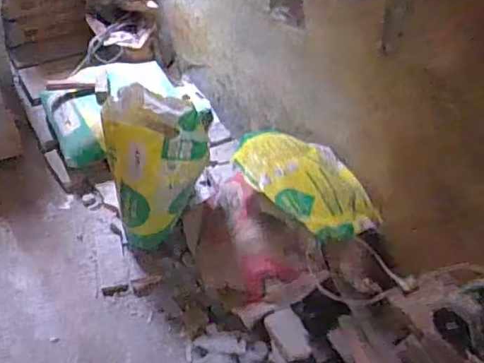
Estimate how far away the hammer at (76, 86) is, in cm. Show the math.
Edge pixels: (45, 88), (108, 81)
Actual size across the line of sight ≈ 23.1 cm
Apparent size = √((108 - 45)² + (88 - 81)²) = 63 px
Focal length ≈ 520 px
Depth = focal length × actual size / apparent size = 520 × 23.1 / 63 = 190.7 cm
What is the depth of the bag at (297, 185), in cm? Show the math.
Edge pixels: (249, 134), (368, 229)
Actual size across the line of sight ≈ 42.3 cm
Apparent size = √((368 - 249)² + (229 - 134)²) = 152 px
Depth = focal length × actual size / apparent size = 520 × 42.3 / 152 = 144.7 cm
